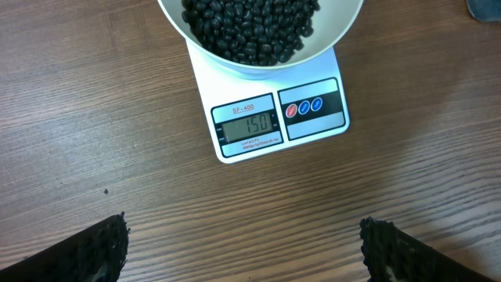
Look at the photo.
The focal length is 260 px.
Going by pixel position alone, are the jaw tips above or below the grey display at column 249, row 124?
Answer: below
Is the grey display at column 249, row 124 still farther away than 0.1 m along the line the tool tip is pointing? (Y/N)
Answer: Y
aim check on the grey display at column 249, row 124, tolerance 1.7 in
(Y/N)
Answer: Y
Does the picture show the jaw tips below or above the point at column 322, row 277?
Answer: above
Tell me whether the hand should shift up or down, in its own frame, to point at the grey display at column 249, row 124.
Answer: down
